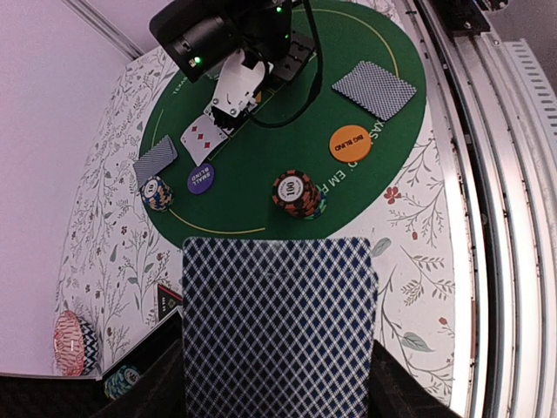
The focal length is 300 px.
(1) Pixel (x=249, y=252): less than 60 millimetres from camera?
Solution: No.
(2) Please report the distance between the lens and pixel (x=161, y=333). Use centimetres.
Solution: 32.2 centimetres.
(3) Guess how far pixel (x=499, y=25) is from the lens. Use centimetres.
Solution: 28.6 centimetres.
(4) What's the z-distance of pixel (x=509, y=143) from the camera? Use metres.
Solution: 0.246 metres.
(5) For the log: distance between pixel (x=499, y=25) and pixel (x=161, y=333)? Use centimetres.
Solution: 61.7 centimetres.
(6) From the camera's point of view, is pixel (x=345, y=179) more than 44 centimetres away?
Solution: No.
